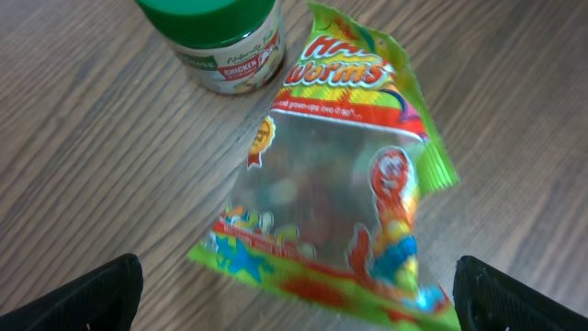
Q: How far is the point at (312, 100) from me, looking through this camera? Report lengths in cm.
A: Along the camera's viewing axis, the point at (312, 100) is 14.9 cm out.
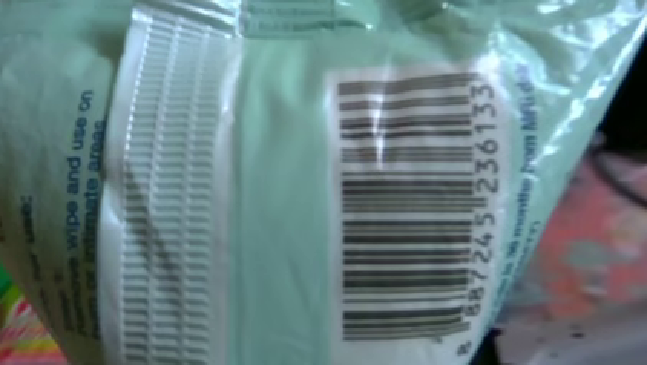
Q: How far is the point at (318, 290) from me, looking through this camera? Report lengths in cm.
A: Along the camera's viewing axis, the point at (318, 290) is 6.1 cm out.
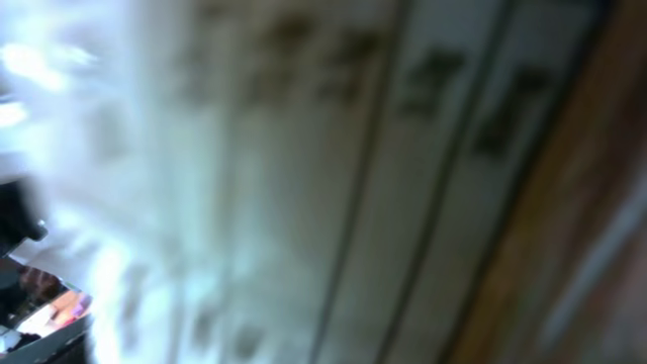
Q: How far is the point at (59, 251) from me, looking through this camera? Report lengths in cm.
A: Along the camera's viewing axis, the point at (59, 251) is 31.2 cm out.
